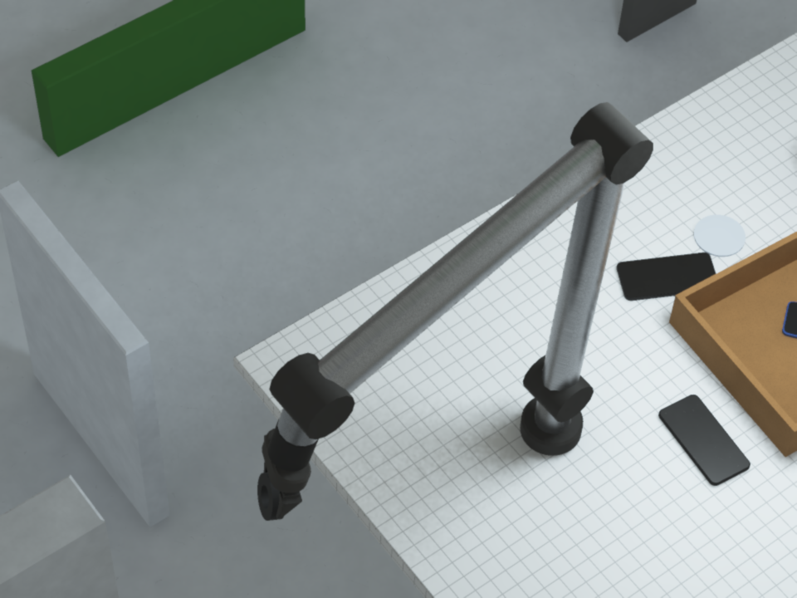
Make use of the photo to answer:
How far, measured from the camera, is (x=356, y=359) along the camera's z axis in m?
2.48

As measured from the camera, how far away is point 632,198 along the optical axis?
342.1cm

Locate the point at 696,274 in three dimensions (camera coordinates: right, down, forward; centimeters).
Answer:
(49.2, -4.0, 332.0)

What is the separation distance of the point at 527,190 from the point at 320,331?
0.76m

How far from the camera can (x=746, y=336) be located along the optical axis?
3.26m

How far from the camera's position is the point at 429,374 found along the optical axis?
319.8 cm

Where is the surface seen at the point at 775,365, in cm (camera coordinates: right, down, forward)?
(60.4, 10.6, 322.6)

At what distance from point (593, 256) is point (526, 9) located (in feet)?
7.53

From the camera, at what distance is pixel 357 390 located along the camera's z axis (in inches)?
125.05

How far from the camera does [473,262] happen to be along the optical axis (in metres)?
2.52

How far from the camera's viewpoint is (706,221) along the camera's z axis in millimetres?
3392

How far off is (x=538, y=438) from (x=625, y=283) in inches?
13.99

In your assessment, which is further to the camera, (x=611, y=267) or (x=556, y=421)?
(x=611, y=267)

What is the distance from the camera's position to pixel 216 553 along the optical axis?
159.13 inches

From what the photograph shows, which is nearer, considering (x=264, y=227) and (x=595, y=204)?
(x=595, y=204)

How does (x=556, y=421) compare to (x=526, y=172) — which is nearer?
(x=556, y=421)

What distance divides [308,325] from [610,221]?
714 millimetres
